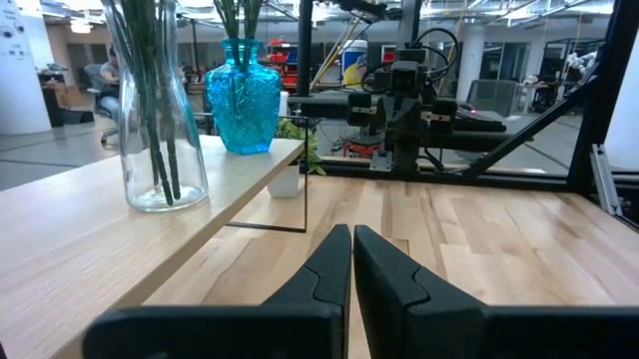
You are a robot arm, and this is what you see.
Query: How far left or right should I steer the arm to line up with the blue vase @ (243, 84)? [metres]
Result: 0.102 m to the left
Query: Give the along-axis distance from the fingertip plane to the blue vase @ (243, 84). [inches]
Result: About 11.3 in
